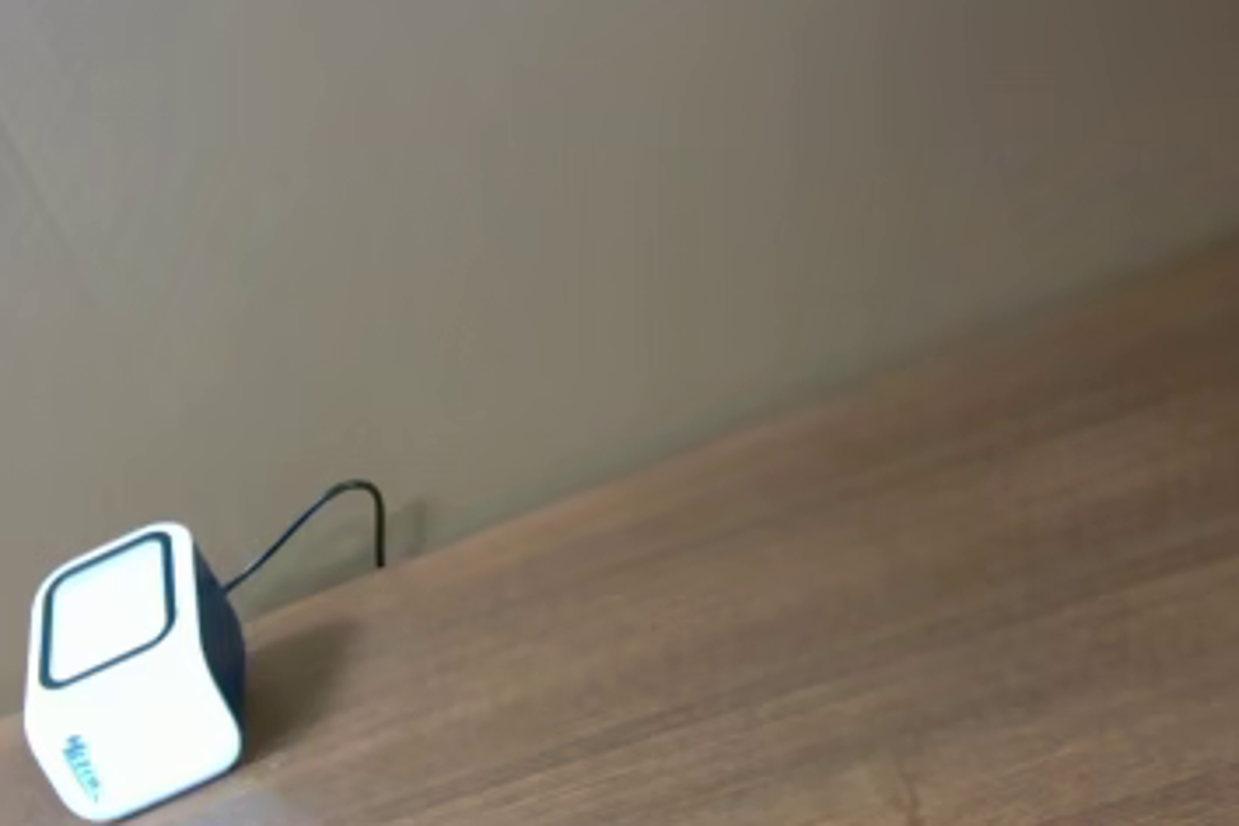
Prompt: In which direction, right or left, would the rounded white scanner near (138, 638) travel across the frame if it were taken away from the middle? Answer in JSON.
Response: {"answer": "left"}

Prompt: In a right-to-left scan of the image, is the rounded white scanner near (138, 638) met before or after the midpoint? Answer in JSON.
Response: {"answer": "after"}

